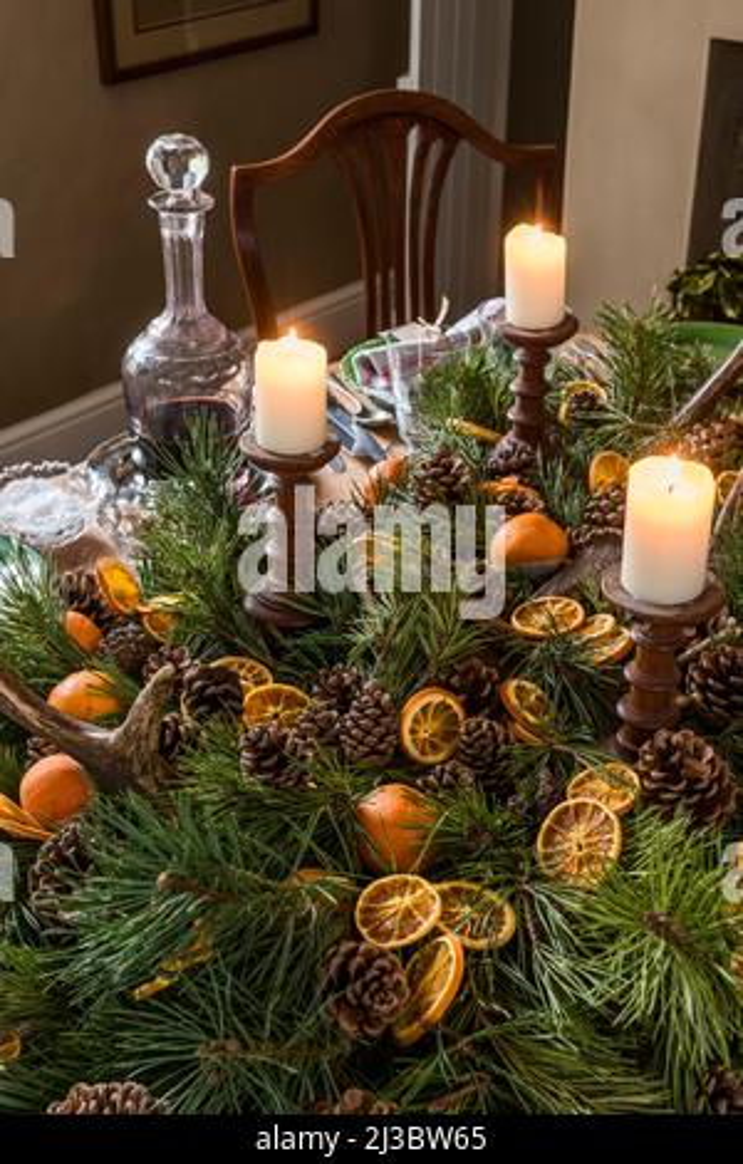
(1) Say whether the wooden dining chair at column 382, row 194 sits closer to the lens than the dried orange slice at column 429, row 989 does.
Solution: no
(2) Say whether the lit white candle at column 667, row 528 sits closer to the lens than the glass decanter at column 184, row 328 does.
Solution: yes
(3) Say whether the pine cone at column 107, row 1100 sits closer to the lens than the point at column 474, row 573 does.
Solution: yes
(4) Say whether the point at column 174, row 518 sits closer to the lens than the wooden candlestick holder at column 655, row 660 does.
Solution: no
(5) Say whether the point at column 385, row 969 sits closer to the lens than the point at column 115, row 461 does.
Solution: yes
